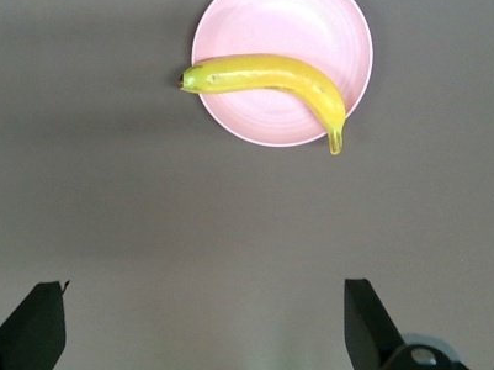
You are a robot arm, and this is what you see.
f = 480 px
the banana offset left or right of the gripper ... 27 mm to the right
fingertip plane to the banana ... 350 mm
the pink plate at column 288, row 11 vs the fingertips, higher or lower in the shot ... higher
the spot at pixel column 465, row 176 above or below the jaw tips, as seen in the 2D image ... above
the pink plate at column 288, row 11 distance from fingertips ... 406 mm
